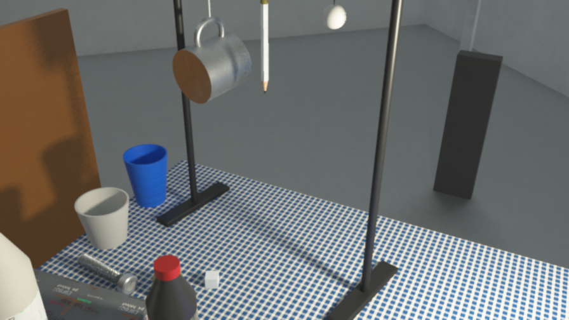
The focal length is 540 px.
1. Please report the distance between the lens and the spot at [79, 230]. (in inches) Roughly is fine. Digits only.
53
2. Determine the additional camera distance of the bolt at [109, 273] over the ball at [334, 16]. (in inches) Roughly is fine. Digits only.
7
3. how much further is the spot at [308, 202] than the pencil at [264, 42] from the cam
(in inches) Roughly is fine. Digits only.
11
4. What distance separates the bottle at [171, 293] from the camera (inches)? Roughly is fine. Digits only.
25
